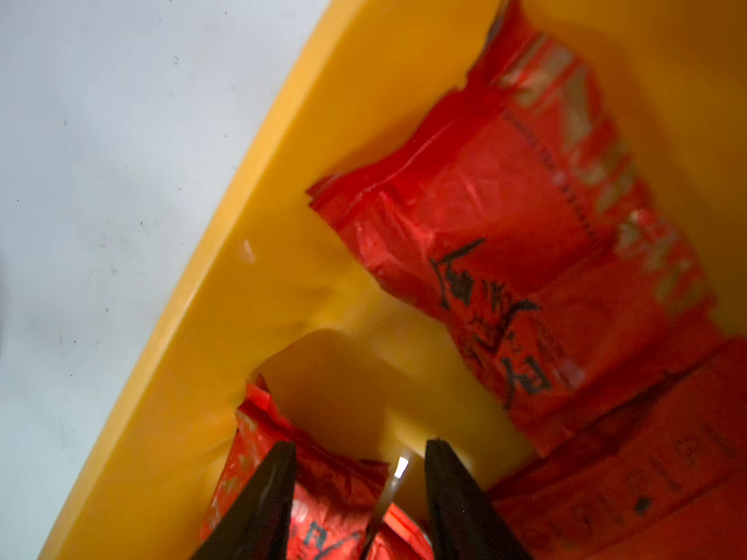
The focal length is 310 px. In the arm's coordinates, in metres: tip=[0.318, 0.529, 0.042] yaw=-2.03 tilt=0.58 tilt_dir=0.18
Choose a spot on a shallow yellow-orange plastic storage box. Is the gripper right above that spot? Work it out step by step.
Shallow yellow-orange plastic storage box: pixel (351, 348)
Where the gripper would land: (381, 422)
Error right in the image: about -0.011 m
Error up in the image: about 0.025 m
Image right, in the arm's axes = (cos(yaw), sin(yaw)) = (cos(-2.03), sin(-2.03)) = (-0.443, -0.896)
Image up, in the arm's axes = (-sin(yaw), cos(yaw)) = (0.896, -0.443)
Move = error right * image right + error up * image up = -0.011 * (-0.443, -0.896) + 0.025 * (0.896, -0.443) = (0.027, -0.001) m
Goal = tip + move = (0.318, 0.529) + (0.027, -0.001) = (0.345, 0.528) m
Distance to move = sqrt(0.027^2 + (-0.001)^2) = 0.027 m
Lined up (within 0.02 m)? 0.027 >= 0.02, so no
